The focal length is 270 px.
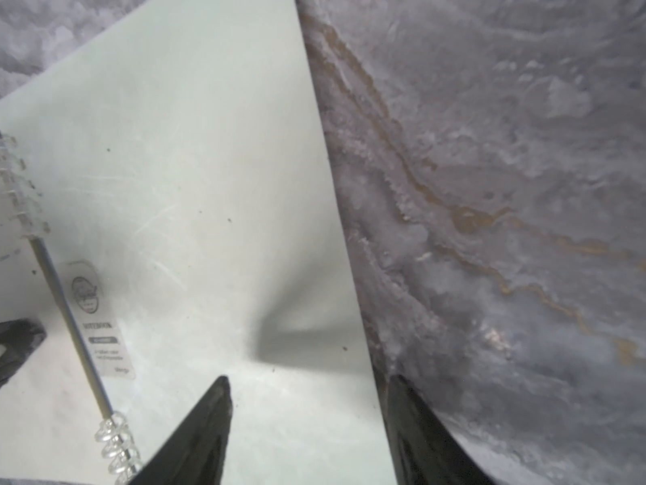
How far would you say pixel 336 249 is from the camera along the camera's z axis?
94 millimetres

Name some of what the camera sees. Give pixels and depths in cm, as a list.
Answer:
- notebook (187,188): 10.3 cm

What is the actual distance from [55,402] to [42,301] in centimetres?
6.6

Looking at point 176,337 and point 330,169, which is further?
point 176,337

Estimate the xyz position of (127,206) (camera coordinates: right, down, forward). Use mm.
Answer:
(-83, -14, 112)

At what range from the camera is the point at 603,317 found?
0.252ft

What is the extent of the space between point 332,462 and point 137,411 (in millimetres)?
107

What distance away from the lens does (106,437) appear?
0.155 m

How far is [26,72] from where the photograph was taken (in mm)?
114

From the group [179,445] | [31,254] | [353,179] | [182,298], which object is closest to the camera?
[179,445]

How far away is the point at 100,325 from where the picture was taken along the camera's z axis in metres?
0.135

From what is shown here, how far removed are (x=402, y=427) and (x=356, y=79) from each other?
0.100m

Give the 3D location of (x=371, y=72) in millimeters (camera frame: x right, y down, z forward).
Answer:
(14, -46, 79)

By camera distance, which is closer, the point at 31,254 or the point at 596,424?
the point at 596,424

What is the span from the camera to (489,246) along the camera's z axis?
8.1cm

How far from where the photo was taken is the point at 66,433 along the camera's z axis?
16.7cm

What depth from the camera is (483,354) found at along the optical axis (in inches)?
3.46

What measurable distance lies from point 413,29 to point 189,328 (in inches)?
5.15
